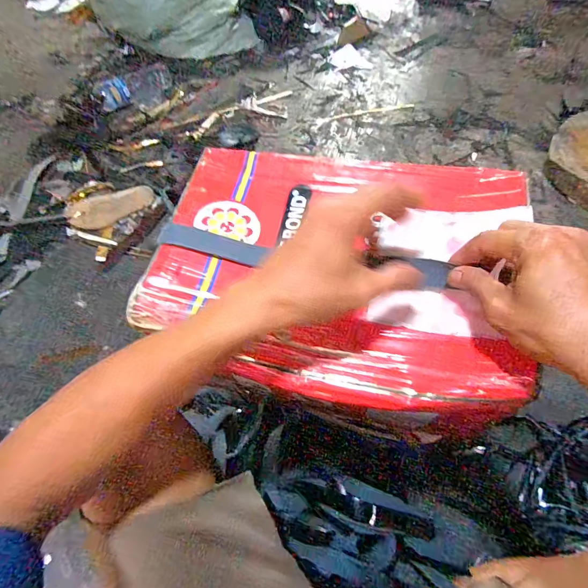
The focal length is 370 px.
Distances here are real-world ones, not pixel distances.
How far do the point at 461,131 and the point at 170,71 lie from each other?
1098mm

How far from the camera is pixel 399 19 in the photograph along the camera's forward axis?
153.4cm

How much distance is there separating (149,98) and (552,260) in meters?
1.444

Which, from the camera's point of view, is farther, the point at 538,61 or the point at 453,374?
the point at 538,61

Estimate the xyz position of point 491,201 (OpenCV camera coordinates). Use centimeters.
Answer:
(19.1, -8.9, 36.0)

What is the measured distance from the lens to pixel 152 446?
0.354m

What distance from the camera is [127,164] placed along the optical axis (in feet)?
3.635

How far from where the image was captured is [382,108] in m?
1.274

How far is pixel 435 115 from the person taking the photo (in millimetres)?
1235

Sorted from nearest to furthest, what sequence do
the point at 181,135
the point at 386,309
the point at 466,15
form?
1. the point at 386,309
2. the point at 181,135
3. the point at 466,15

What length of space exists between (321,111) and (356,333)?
3.779 feet

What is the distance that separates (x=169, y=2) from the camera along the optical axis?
4.686ft

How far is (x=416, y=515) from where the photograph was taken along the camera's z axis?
1.874 ft

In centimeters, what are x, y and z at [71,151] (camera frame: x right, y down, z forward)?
(-67.7, -43.5, 113.2)

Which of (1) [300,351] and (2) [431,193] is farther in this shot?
(2) [431,193]

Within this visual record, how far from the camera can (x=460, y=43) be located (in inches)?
56.73

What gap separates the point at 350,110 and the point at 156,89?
2.324 ft

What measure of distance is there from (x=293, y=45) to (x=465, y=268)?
5.155 ft

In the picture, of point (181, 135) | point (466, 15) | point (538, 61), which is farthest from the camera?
point (466, 15)

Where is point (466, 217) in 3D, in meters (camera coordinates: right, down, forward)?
(0.168, -0.075, 0.363)

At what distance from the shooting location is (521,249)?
24.6cm

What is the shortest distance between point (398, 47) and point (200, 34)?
0.792 meters
